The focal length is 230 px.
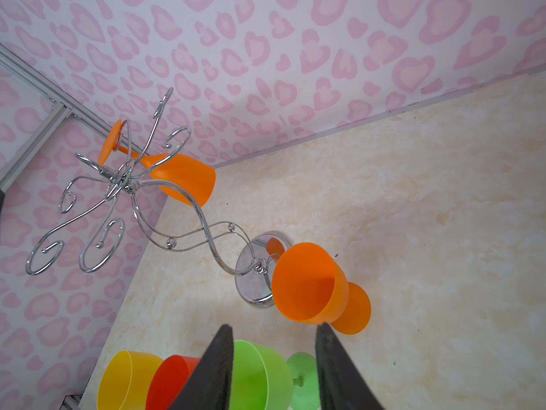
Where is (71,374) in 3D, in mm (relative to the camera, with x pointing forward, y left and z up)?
(680, 609, -477)

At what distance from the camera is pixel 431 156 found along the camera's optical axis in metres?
0.423

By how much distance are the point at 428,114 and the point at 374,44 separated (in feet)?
0.557

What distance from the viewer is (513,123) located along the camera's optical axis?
0.376 metres

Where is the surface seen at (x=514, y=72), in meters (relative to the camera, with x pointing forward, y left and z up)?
(0.428, -0.447, 0.230)

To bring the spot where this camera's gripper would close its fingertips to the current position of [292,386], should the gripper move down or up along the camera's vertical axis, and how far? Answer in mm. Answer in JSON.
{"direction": "down", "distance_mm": 153}

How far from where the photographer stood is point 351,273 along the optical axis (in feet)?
1.313

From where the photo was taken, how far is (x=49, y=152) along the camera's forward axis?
2.260 feet

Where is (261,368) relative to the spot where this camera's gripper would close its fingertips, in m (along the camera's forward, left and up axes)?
(0.210, 0.013, -0.153)

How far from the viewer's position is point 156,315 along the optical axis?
0.622 metres

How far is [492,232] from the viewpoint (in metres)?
0.324

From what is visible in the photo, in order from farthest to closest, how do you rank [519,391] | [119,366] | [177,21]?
[177,21] > [119,366] > [519,391]

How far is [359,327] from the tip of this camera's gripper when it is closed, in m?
0.320

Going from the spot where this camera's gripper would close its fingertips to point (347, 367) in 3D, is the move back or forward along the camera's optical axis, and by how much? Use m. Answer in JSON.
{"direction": "back", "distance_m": 0.025}

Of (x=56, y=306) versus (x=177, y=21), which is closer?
(x=177, y=21)

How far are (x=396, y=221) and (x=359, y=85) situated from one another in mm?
297

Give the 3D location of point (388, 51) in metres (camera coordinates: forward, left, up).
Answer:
(0.444, -0.222, 0.276)

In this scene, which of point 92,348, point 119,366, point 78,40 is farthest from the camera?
point 92,348

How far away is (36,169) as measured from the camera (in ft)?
2.176

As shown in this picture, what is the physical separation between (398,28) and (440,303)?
17.03 inches

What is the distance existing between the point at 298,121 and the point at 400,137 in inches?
10.15

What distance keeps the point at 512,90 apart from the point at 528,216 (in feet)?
0.751

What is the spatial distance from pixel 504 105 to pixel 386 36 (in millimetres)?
231

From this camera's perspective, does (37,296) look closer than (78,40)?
No

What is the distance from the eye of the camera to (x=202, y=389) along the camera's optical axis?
0.203ft

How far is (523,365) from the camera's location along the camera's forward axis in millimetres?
256

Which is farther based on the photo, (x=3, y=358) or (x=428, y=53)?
(x=3, y=358)
